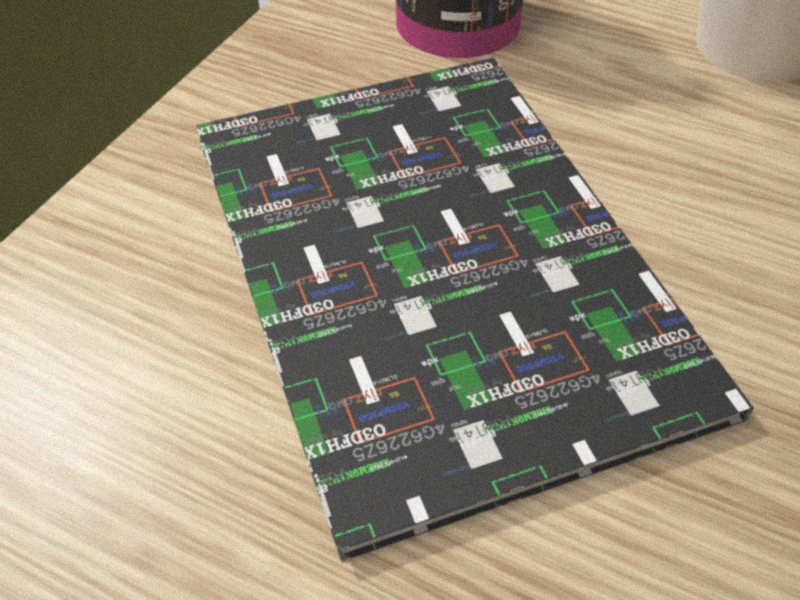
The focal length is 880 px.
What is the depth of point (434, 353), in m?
0.310
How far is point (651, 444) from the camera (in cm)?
29.3
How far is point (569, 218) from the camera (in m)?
0.353
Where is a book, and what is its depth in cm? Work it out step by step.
Location: (451, 303)
Endpoints: (268, 343), (617, 224)
Size in the image = √((617 - 268)² + (343 - 224)²) = 369 px
True size ≈ 14.7 cm
Distance from the camera = focal length · true size / size in the image = 880 · 14.7 / 369 = 35.1 cm
